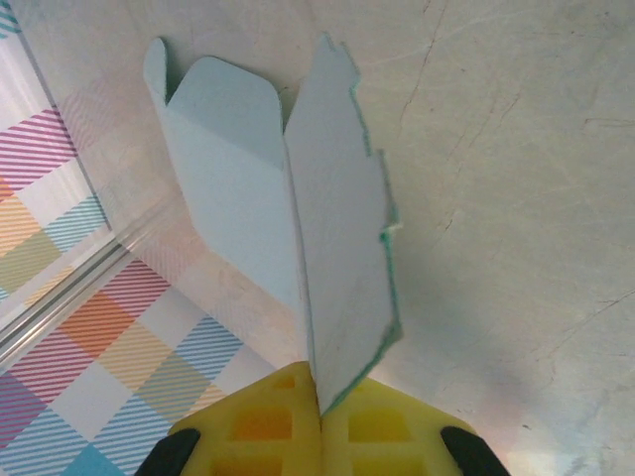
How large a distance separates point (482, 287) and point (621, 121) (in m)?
0.11

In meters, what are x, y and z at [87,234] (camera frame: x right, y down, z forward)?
(-0.366, -0.008, 0.630)

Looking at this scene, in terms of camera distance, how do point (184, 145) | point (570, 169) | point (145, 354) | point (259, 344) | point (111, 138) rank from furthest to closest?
point (145, 354)
point (259, 344)
point (111, 138)
point (184, 145)
point (570, 169)

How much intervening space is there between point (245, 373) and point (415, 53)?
2.085 ft

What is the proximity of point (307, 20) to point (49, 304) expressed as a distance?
67.6 centimetres

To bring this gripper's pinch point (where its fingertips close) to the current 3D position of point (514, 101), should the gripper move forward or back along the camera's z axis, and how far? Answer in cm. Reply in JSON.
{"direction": "forward", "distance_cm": 4.8}

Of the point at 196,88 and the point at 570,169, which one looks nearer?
the point at 570,169

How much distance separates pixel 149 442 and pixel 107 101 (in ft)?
1.71

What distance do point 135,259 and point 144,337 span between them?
0.490 ft

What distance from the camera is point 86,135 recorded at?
1.347 feet

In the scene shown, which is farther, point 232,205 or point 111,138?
point 111,138

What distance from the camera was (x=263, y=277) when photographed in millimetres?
328

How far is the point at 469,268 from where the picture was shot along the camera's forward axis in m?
0.21

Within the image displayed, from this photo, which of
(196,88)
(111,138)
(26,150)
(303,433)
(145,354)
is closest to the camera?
(303,433)

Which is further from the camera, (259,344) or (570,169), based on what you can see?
(259,344)

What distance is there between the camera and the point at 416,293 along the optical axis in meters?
0.26

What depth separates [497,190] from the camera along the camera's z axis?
0.562ft

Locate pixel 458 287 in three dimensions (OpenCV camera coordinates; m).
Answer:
(0.087, 0.028, 0.232)

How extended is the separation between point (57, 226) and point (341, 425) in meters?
0.62

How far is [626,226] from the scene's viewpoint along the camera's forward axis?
0.488 ft

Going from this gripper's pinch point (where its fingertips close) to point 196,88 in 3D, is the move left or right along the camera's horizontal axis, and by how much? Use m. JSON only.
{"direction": "left", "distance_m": 0.070}

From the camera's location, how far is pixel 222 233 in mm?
331

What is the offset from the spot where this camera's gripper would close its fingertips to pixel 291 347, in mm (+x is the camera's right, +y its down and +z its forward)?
(-30, 107, 420)

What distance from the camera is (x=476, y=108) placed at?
0.15 m

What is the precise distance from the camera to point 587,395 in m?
0.23

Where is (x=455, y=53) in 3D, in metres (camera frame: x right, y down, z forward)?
(0.052, -0.068, 0.141)

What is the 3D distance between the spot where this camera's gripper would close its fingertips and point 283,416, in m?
0.02
